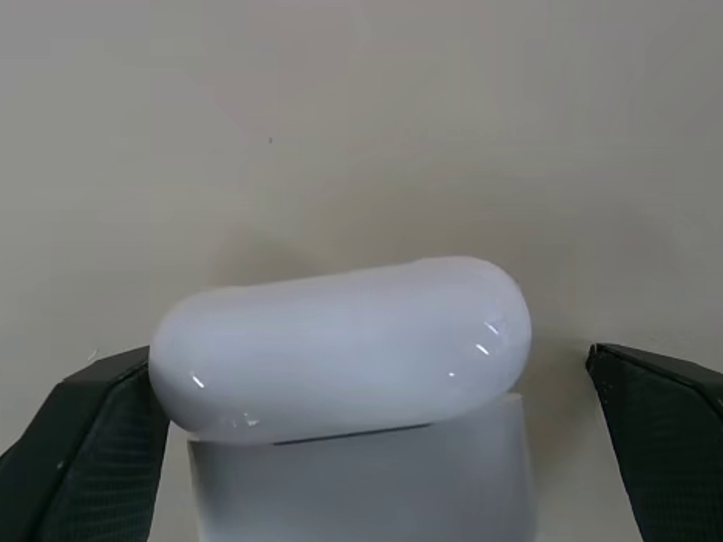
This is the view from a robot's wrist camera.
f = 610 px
Let me know the depth of the white case at pixel column 362, row 511. Answer in m. Leave out the unit.
0.083
nearer the camera? the point at column 580, row 409 or the point at column 206, row 297
point at column 206, row 297
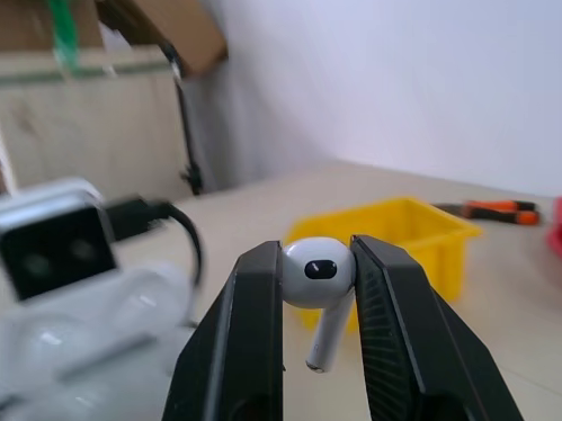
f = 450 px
Let me know the depth of the earbud at pixel column 318, row 279. Answer in m. Leave out the unit.
0.094
nearer the camera? the point at column 419, row 330 or the point at column 63, row 249
point at column 419, row 330
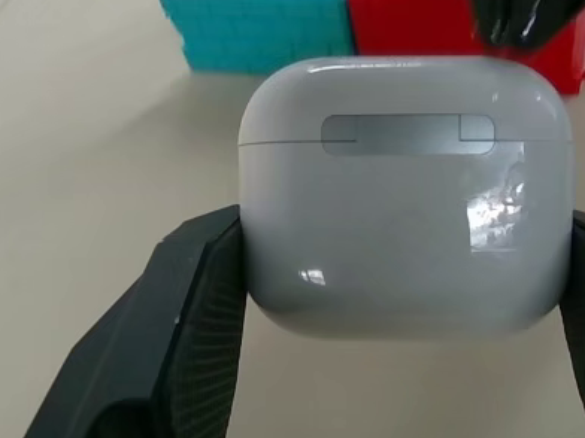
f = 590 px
Let me know the depth of the blue tray at pixel column 275, row 14. Answer in m. Leave out the unit.
0.242
